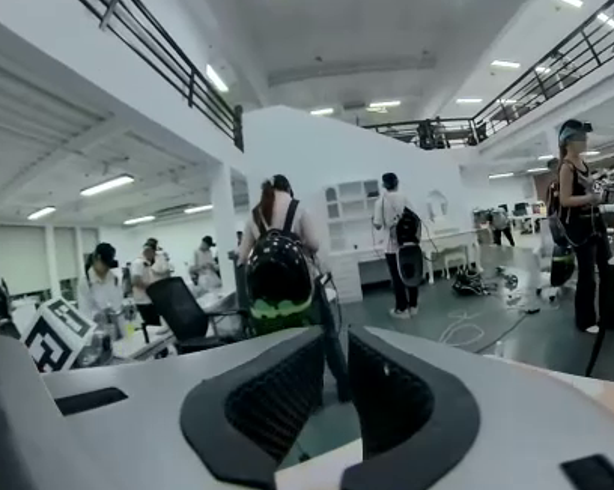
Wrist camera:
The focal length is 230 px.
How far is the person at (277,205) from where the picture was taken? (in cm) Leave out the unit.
126
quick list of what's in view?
Several people, some wearing backpacks and headsets, plus an office chair, a white shelf unit, desks, cables on the floor, ceiling lights, upper-level railings and the black gripper jaws.
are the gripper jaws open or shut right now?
The jaws are open, with a gap between them.
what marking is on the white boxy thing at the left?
black and white square fiducial-style markers
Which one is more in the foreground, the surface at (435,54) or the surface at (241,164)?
surface at (241,164)
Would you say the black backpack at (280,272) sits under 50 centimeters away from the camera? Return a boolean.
false
